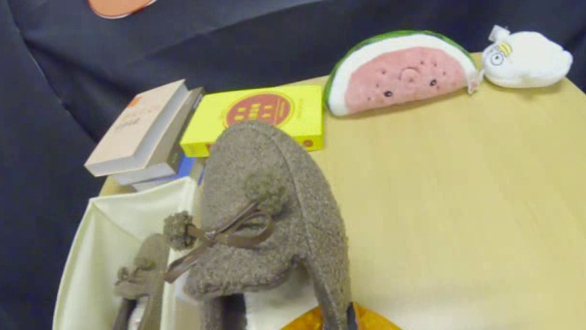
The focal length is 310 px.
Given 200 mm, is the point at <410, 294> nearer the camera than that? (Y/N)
N.
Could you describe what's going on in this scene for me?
A light wooden table stands in front of dark fabric, with a watermelon slice plush and a white plush toy toward the back. A bright yellow box and a stack of books are on the left. In the foreground, a brown woolly item with a bow and pom-poms is beside a cream bin with a similar item inside.
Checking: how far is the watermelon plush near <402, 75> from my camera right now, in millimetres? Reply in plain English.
Seen from the camera, the watermelon plush near <402, 75> lies at a depth of 520 mm.
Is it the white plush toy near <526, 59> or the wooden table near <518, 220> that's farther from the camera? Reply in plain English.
In this photo, of the white plush toy near <526, 59> and the wooden table near <518, 220>, the more distant one is the white plush toy.
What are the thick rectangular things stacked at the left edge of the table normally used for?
Reading
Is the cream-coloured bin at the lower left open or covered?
The cream-coloured bin is open at the top.
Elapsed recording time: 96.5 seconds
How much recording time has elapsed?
The elapsed recording time is 96.5 seconds.
